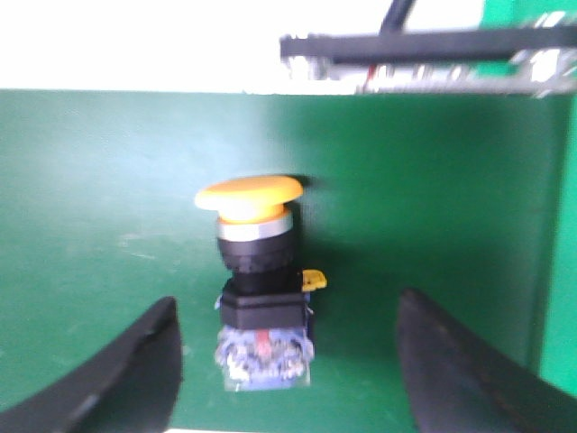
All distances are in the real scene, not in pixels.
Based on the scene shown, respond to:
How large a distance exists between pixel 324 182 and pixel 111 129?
0.090 metres

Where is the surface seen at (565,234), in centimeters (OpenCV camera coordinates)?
(11.3, 1.1, 18.0)

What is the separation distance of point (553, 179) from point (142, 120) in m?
0.166

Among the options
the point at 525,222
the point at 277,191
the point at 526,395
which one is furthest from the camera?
the point at 525,222

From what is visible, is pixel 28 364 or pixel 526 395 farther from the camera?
pixel 28 364

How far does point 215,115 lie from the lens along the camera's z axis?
0.593 feet

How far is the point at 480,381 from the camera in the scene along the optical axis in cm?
7.3

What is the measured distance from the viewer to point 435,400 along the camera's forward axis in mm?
91

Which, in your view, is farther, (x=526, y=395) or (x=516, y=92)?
(x=516, y=92)

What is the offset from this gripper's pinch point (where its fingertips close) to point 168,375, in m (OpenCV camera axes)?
(-0.029, 0.006, -0.016)

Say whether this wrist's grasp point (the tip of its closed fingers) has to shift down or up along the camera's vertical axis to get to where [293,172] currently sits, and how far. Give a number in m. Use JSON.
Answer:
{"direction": "up", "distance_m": 0.046}

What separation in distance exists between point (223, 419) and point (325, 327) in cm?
6.4

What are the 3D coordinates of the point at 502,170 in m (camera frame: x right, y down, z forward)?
(0.086, -0.014, 0.177)

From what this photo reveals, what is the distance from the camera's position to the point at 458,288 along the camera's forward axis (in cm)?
18.6

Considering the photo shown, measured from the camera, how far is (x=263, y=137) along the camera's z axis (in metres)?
0.181

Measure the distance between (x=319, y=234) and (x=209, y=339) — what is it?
67 mm

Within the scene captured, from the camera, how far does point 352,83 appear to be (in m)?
0.181

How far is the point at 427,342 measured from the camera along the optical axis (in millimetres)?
93

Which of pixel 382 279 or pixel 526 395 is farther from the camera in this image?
pixel 382 279

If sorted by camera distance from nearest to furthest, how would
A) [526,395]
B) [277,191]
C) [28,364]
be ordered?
[526,395] → [277,191] → [28,364]

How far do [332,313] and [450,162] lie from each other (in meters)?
0.079

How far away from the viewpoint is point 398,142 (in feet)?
0.583

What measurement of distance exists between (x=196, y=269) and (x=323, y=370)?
0.071m

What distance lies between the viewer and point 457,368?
0.263 feet

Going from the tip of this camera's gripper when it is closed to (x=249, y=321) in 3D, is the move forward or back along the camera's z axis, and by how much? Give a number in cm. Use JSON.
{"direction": "forward", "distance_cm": 3.9}

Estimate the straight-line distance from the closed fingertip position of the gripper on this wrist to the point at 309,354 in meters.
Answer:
0.051

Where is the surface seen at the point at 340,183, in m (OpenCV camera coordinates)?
(0.022, -0.009, 0.182)
